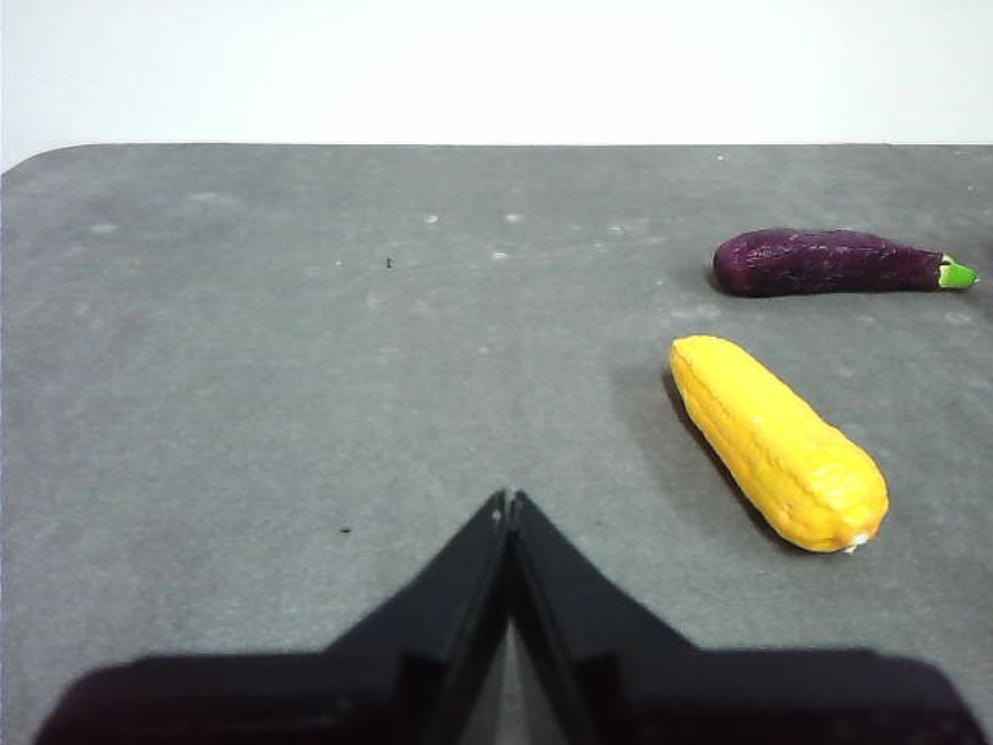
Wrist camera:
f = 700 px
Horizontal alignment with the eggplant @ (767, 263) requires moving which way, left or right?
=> right
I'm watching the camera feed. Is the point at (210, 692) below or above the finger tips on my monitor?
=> below
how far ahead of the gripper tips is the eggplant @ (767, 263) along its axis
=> around 32.0 centimeters
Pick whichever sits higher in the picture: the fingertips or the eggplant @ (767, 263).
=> the eggplant @ (767, 263)
